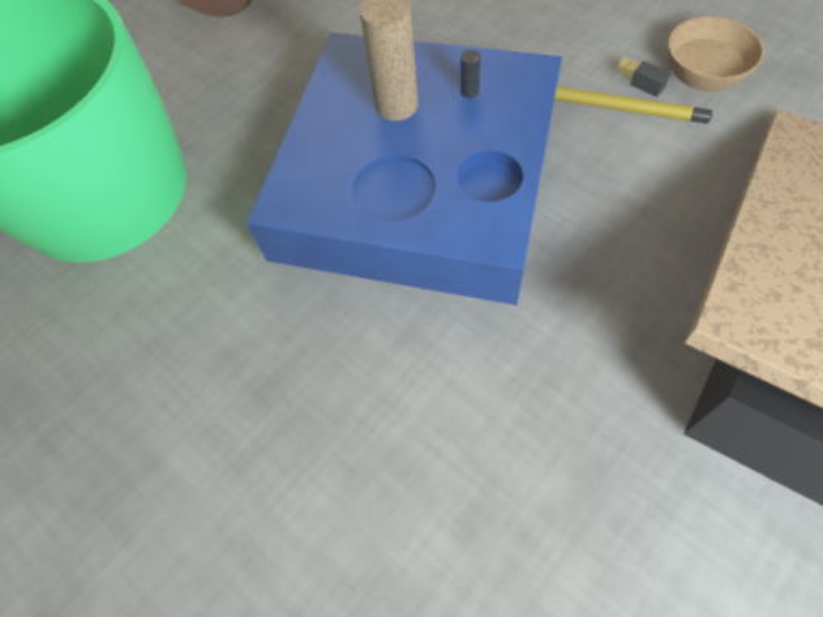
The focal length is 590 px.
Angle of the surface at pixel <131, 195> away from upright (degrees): 7
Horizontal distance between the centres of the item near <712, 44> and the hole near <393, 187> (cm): 22.9
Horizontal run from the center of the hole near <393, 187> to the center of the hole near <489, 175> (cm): 5.0
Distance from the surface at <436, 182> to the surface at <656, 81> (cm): 16.6
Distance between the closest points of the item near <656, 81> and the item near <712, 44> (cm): 0.6
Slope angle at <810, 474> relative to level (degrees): 90
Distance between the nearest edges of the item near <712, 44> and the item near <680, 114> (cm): 1.8
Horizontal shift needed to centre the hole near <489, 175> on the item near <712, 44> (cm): 18.5
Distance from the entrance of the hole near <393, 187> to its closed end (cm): 0.4
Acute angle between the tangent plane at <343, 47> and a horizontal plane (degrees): 0
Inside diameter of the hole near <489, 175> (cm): 3.4
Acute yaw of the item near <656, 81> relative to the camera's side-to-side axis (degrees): 40
